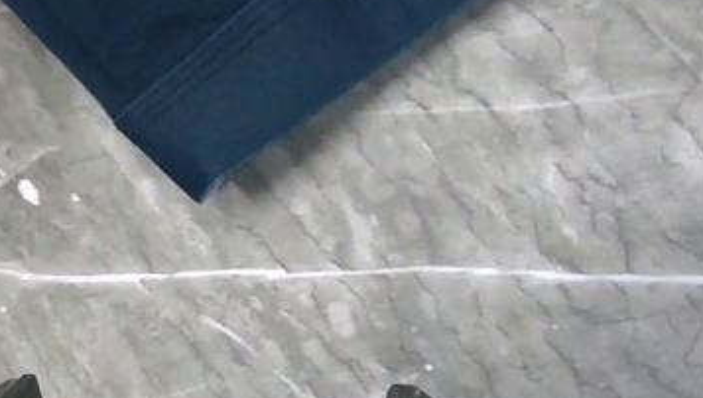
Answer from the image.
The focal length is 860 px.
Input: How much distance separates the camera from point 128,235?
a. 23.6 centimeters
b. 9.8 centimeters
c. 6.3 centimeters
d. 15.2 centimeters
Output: a. 23.6 centimeters
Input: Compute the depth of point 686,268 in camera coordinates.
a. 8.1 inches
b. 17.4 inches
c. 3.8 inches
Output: a. 8.1 inches
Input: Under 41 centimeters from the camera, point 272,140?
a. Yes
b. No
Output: a. Yes
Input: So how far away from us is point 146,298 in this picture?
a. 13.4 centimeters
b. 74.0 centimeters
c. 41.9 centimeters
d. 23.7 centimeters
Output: d. 23.7 centimeters
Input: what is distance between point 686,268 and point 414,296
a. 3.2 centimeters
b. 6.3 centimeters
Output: b. 6.3 centimeters
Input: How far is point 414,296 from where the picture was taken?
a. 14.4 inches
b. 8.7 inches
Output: b. 8.7 inches
